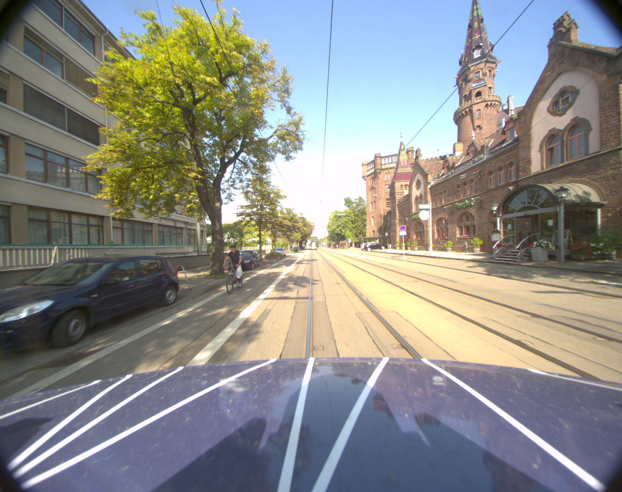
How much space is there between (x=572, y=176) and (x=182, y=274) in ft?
66.5

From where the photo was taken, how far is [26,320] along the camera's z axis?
3.40 metres

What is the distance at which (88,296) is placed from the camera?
13.6ft

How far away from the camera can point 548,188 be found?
1156 centimetres

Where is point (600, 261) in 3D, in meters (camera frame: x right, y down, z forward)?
(13.93, 0.62, 10.54)

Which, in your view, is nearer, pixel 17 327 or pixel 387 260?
pixel 17 327

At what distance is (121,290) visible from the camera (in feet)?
16.0

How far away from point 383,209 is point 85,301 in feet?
181

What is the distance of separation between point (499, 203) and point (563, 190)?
6164 mm

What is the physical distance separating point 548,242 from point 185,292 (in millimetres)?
20197

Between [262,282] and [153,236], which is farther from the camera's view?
[153,236]

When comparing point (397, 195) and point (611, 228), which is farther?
point (397, 195)

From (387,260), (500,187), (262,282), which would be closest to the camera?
(262,282)

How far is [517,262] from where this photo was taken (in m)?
12.0

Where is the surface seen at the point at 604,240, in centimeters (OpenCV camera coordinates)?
(1362, -36, 1017)

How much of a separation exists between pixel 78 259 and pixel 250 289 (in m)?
17.3

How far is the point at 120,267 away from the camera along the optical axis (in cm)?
505

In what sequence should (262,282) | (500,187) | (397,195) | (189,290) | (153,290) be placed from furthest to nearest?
(397,195) → (500,187) → (262,282) → (189,290) → (153,290)

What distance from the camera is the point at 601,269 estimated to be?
29.4 feet

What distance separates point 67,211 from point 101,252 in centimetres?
394

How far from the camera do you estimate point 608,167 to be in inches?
416

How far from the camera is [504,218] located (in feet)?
46.5

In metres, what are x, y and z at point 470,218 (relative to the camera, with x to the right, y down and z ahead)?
(14.99, -2.83, 20.68)
